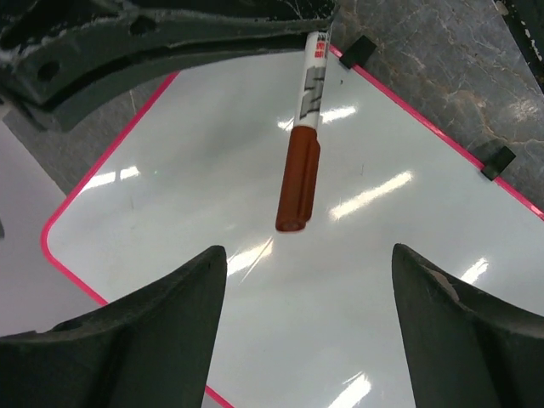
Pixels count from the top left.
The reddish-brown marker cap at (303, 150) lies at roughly 14 centimeters from the camera.
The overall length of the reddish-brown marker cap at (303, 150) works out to 4 centimeters.
